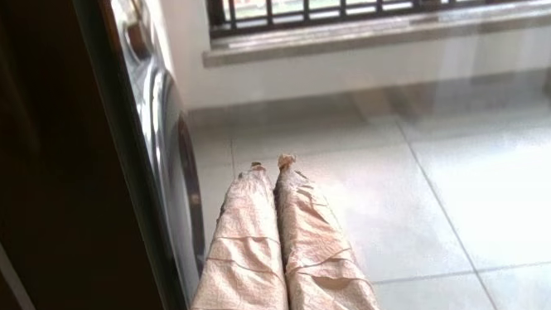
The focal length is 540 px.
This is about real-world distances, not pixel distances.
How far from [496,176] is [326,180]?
0.516 meters

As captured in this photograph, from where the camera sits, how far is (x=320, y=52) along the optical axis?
187.5 cm

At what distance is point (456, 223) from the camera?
1578 mm

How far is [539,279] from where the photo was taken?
4.623ft

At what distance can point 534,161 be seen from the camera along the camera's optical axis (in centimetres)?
176.1

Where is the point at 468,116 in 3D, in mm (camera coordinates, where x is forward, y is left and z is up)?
(1960, -666, 128)

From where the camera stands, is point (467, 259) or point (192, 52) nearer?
point (467, 259)

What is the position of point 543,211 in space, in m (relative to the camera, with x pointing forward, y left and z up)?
(1.596, -0.762, -0.167)

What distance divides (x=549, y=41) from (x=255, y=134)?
1.038m

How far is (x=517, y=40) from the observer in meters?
1.928

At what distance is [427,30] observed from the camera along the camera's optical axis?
187.8 cm

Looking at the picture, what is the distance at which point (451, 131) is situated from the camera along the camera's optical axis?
1.902 metres

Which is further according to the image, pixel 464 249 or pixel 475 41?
pixel 475 41

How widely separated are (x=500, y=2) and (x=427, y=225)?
893 mm

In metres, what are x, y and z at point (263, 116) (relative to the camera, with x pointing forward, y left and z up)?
(1.996, 0.050, 0.137)

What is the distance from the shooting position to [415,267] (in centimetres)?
145.8

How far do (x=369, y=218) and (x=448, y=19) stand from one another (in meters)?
0.775

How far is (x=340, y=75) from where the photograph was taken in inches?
76.13

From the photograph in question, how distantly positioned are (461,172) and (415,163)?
14.0cm

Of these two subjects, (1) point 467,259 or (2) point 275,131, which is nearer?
(1) point 467,259

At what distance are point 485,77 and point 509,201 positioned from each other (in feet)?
1.817
